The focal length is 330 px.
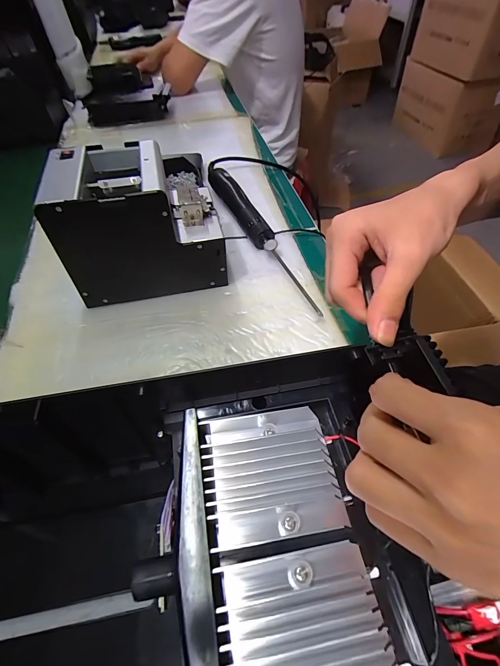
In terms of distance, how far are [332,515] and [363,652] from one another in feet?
0.178

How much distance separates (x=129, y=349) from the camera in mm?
377

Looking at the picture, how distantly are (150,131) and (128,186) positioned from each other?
515 mm

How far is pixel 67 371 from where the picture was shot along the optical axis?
35.6 centimetres

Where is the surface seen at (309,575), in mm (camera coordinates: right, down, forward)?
(28, 115, 158)

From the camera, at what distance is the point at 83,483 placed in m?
0.272

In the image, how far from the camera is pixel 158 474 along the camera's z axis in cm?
27.5

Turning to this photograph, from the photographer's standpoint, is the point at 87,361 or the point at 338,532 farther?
the point at 87,361

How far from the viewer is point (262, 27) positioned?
0.836 meters

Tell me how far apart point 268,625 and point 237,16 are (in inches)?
43.80

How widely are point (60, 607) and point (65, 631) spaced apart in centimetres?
1.5

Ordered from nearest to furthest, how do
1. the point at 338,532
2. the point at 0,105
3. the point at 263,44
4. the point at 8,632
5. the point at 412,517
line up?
the point at 412,517 < the point at 338,532 < the point at 8,632 < the point at 0,105 < the point at 263,44

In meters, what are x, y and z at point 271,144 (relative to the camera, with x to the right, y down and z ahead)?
(0.071, -0.629, 1.103)

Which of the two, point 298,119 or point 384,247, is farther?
point 298,119

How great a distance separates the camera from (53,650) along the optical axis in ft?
0.706

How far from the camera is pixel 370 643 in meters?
0.145

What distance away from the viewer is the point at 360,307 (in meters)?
0.218

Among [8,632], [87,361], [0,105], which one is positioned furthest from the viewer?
[0,105]

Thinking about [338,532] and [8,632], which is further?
[8,632]

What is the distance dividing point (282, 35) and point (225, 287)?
2.839 feet

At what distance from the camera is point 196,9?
78.4cm

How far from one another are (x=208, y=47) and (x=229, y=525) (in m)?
1.040

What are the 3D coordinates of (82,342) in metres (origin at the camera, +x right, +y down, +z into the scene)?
(-0.195, 0.011, 0.386)
